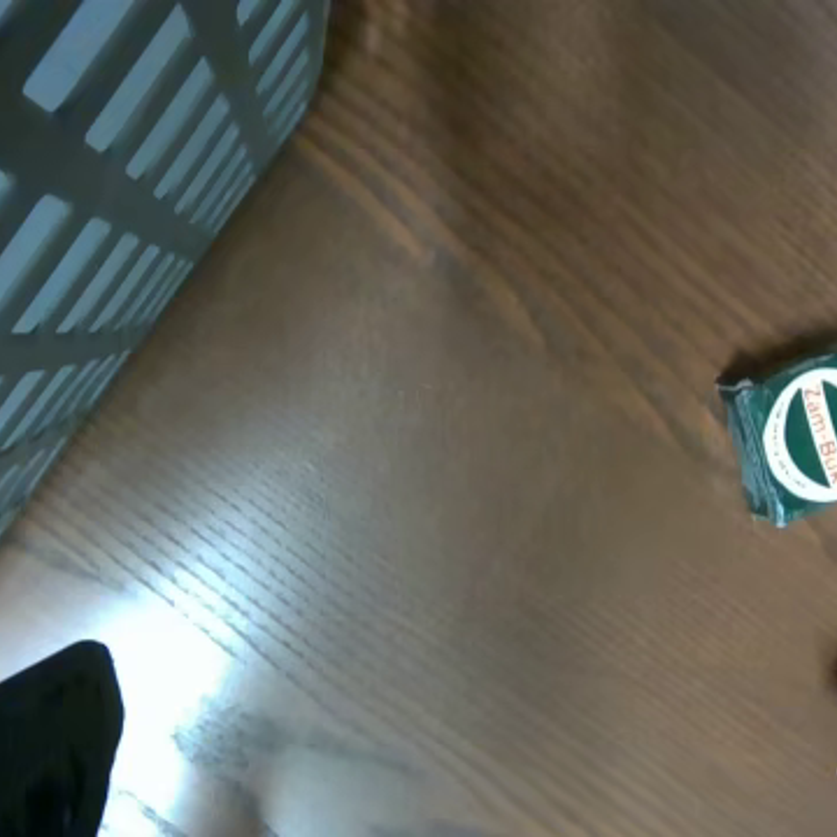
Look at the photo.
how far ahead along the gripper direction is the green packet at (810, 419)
212 mm

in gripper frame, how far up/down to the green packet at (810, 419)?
66 mm down

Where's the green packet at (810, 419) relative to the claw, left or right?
right

